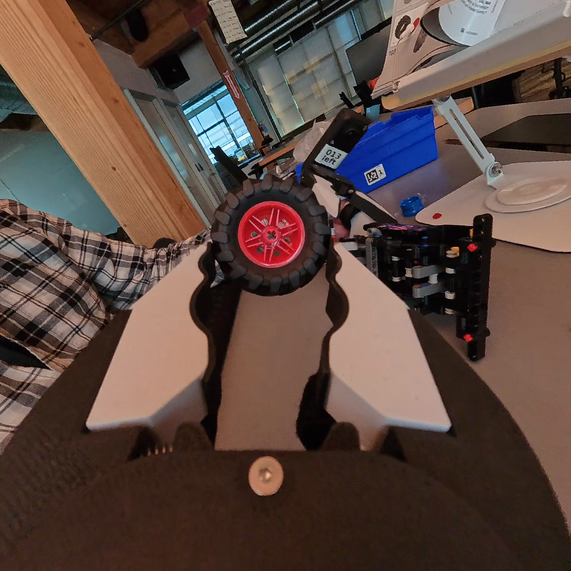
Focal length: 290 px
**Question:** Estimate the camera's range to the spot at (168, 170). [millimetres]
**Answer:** Approximately 906 mm.

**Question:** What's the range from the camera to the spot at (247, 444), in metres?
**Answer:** Approximately 0.251 m.

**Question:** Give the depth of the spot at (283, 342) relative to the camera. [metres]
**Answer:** Approximately 0.346 m.

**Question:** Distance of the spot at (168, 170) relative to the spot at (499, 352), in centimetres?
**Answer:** Approximately 96.1 cm.

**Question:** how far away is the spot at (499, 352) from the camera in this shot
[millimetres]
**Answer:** Approximately 220 mm.

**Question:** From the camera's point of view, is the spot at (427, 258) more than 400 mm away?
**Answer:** Nope.

